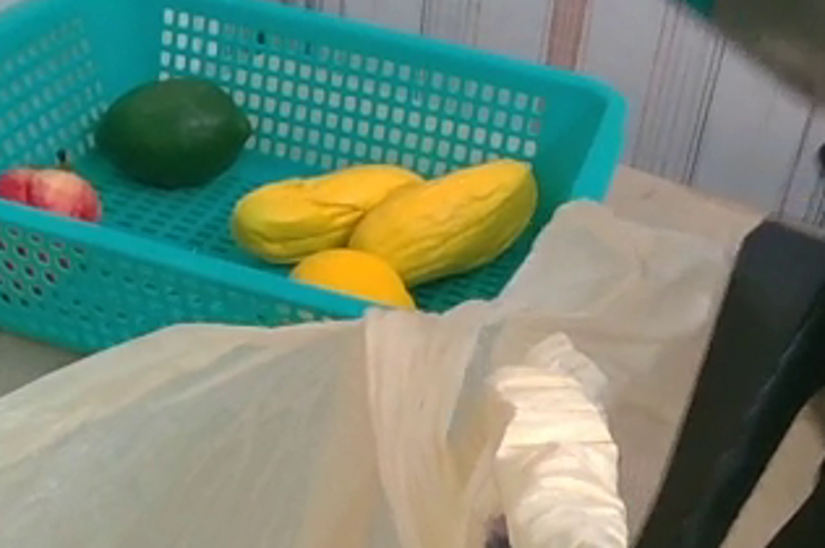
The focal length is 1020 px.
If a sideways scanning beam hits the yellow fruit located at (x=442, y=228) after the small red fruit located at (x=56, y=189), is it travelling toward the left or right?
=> right
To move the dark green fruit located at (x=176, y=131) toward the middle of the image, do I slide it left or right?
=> right
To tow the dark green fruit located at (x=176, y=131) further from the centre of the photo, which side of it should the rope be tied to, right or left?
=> left
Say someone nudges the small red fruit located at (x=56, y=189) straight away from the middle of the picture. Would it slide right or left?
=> left
